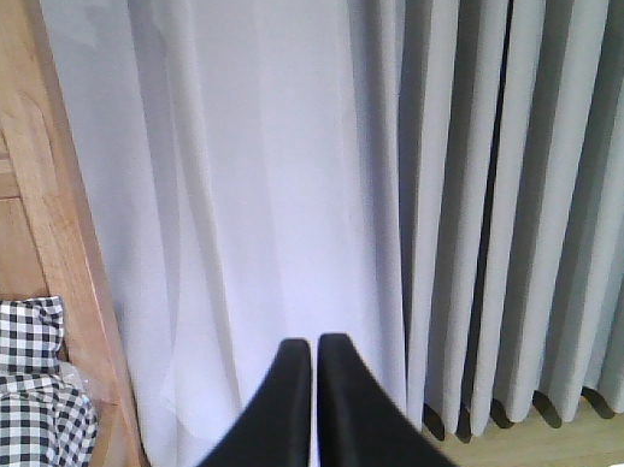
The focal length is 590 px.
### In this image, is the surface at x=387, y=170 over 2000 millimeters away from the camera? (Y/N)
N

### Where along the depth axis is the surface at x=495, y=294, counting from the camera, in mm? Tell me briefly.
The distance between the lens and the surface at x=495, y=294 is 1132 millimeters.

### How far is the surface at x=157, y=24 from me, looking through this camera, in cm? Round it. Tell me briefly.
The camera is separated from the surface at x=157, y=24 by 80 centimeters.

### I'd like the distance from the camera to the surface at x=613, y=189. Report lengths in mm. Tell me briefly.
The surface at x=613, y=189 is at a depth of 1071 millimeters.

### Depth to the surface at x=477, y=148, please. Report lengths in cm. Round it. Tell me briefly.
The distance from the camera to the surface at x=477, y=148 is 100 centimeters.

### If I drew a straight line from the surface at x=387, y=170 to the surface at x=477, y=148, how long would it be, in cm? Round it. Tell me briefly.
The distance separating the surface at x=387, y=170 and the surface at x=477, y=148 is roughly 16 centimeters.

